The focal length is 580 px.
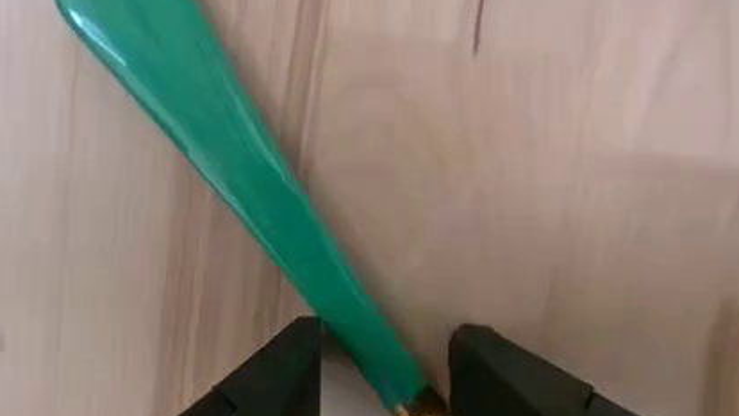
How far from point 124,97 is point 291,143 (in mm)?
31

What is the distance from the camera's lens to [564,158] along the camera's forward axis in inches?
3.95

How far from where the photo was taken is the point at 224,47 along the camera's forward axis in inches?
3.96

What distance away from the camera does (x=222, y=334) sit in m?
0.103

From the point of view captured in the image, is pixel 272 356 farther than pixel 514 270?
No

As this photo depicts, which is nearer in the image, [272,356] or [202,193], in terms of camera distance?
[272,356]

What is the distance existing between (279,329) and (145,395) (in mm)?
29

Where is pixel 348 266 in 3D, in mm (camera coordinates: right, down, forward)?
(-4, 10, 99)

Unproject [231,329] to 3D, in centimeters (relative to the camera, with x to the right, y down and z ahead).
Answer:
(-2.5, 2.2, 10.3)

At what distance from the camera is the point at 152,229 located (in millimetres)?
102

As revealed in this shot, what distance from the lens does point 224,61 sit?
0.097 meters

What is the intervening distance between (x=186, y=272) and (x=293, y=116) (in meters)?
0.034

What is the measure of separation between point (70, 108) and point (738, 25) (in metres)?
0.112

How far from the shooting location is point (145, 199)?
0.102 metres

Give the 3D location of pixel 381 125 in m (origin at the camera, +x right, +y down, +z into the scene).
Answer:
(0.002, -0.014, 0.101)

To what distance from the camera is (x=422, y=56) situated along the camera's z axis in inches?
3.97

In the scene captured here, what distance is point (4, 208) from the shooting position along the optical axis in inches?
4.07

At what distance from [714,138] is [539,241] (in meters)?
0.032

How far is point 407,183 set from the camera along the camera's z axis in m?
0.101
